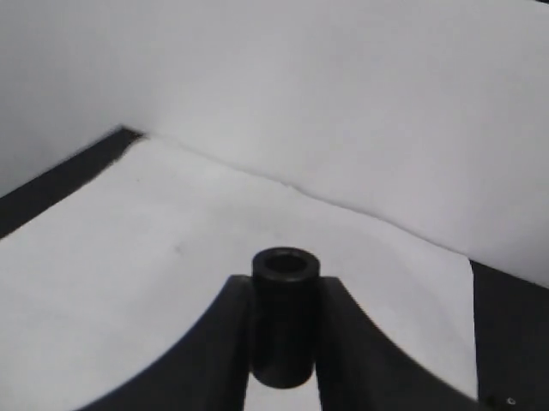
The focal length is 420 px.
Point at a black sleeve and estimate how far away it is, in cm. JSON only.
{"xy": [285, 343], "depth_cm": 10.6}
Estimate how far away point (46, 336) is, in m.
0.423
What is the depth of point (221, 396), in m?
0.065
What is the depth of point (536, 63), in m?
0.489
